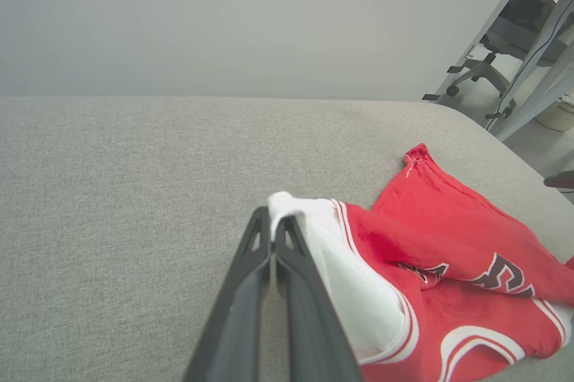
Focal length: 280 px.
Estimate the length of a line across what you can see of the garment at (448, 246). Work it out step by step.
Real size ≈ 27.6 cm
Edges: (414, 147), (491, 373)
Size in the image = √((491 - 414)² + (373 - 147)²) = 239 px
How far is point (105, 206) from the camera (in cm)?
23.7
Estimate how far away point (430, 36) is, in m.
0.631
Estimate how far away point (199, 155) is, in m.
0.306
